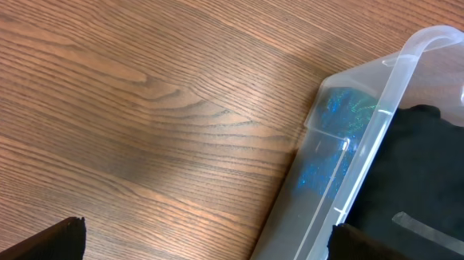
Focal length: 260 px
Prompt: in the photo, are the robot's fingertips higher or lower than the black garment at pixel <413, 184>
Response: In the photo, the robot's fingertips appear lower than the black garment at pixel <413, 184>.

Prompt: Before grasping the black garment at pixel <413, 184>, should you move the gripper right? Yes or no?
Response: Yes

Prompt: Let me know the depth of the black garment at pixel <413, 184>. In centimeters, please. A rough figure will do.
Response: The depth is 29 cm.

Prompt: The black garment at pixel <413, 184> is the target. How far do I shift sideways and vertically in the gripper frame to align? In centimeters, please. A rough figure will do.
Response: You'd move 23 cm to the right and 10 cm down.

